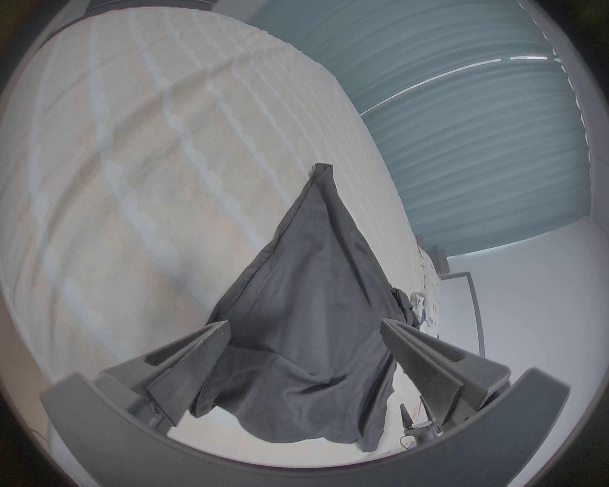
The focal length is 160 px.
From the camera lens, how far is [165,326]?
9.0 centimetres

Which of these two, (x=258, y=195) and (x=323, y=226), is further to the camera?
(x=323, y=226)

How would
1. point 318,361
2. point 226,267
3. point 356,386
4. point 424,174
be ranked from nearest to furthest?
point 226,267 < point 318,361 < point 356,386 < point 424,174

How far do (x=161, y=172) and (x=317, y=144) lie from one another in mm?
295

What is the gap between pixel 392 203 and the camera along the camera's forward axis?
77.8cm

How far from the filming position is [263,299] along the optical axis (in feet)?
0.492

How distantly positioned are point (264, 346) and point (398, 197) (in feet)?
4.070

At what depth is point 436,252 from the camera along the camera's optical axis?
1.510 m

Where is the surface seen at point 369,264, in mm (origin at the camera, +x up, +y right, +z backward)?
(-46, 142, -344)

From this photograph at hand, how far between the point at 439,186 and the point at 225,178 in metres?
1.702

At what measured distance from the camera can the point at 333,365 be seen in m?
0.204

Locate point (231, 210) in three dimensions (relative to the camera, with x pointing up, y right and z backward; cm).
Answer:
(3.3, -7.1, -15.3)

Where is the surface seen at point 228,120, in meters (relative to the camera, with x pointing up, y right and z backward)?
(0.155, -0.094, -0.165)

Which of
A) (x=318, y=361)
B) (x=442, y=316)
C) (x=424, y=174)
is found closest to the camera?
(x=318, y=361)

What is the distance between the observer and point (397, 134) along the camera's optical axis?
1.101 meters

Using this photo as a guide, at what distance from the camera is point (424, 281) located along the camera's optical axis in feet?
3.401

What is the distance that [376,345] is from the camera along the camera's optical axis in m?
0.311

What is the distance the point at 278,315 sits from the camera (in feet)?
0.519

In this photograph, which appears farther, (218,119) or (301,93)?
(301,93)

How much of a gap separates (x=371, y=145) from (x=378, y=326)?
946 millimetres

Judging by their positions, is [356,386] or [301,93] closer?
[356,386]

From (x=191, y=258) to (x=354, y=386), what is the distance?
31.7 centimetres

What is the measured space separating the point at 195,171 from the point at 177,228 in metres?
0.059
